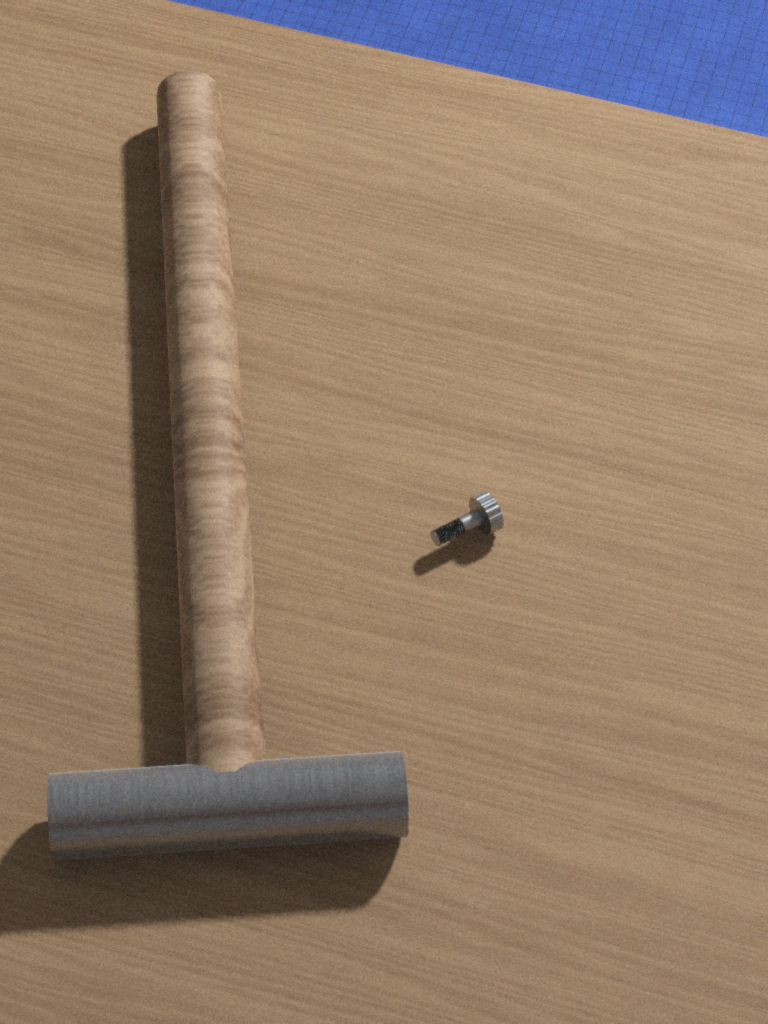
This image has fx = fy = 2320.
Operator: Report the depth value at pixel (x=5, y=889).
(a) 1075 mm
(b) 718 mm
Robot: b
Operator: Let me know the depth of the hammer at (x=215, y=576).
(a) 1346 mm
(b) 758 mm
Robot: b
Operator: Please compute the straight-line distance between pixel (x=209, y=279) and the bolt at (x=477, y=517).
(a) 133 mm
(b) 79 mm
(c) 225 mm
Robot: a
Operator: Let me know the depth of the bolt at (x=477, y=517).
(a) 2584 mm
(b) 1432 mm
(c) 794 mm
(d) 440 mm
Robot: c
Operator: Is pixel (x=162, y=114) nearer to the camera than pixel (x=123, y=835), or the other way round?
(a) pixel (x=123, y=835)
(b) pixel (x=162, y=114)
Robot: a
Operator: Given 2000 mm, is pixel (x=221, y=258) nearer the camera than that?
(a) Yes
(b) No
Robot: a
